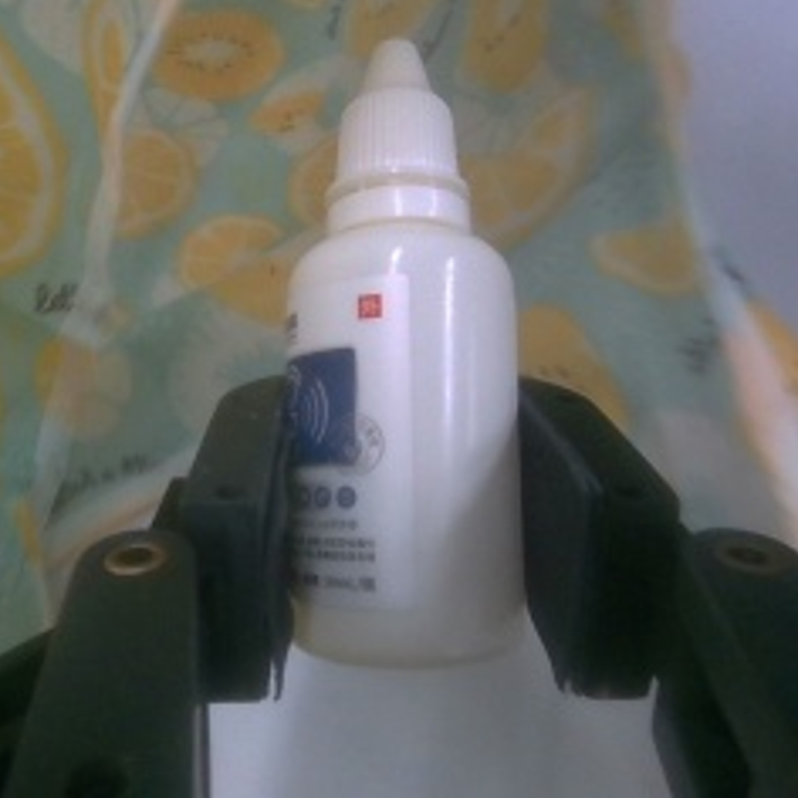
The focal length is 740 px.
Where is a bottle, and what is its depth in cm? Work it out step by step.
Pixel: (404, 522)
Edges: (287, 356), (514, 351)
Size in pixels = sqrt((514 - 287)^2 + (356 - 351)^2) = 227 px
Physical size ≈ 3.0 cm
Distance from the camera = focal length * physical size / size in pixels = 740 * 3.0 / 227 = 9.8 cm
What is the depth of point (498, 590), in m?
0.09
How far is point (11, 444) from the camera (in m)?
0.18
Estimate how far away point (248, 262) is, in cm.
21.0
